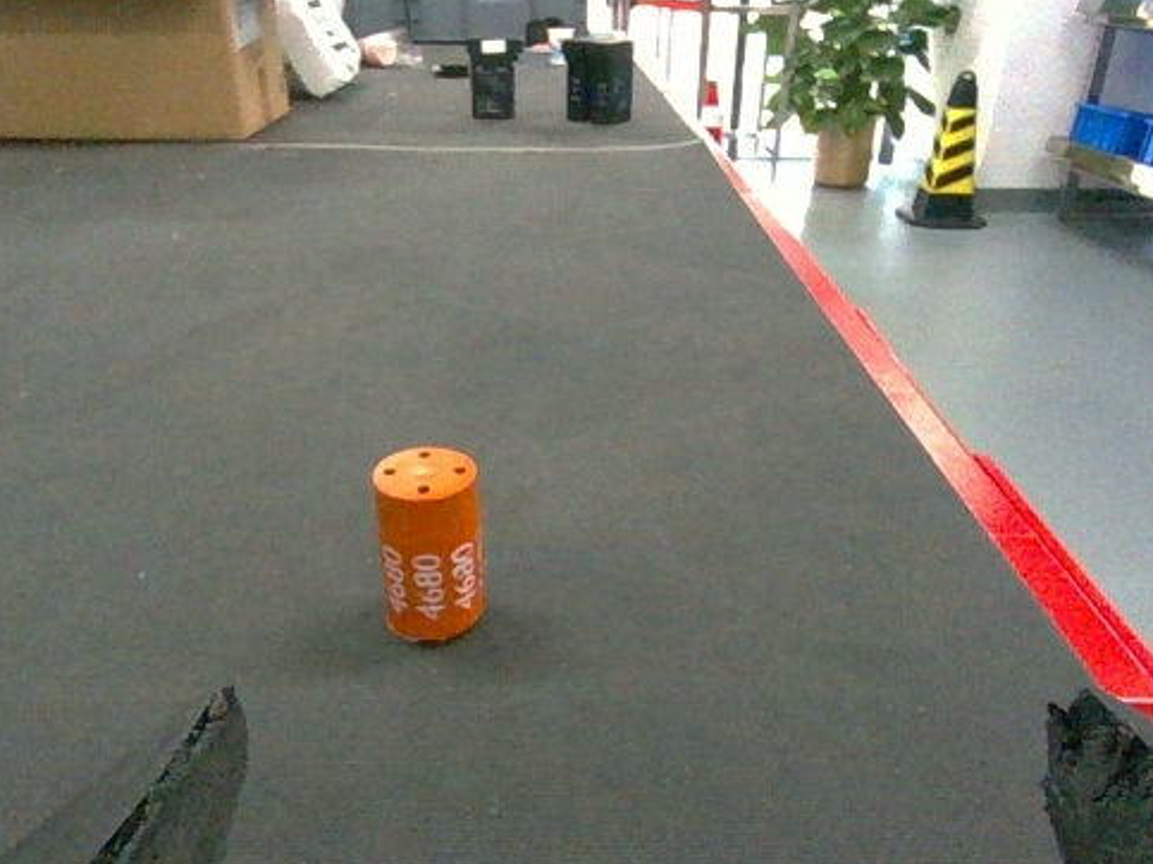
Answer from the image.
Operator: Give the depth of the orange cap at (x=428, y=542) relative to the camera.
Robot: About 40 cm from the camera.
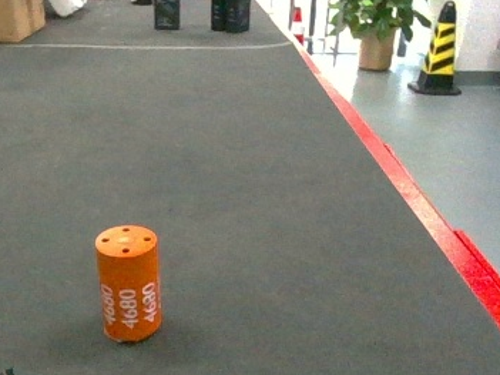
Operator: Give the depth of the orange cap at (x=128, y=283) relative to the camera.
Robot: About 40 cm from the camera.
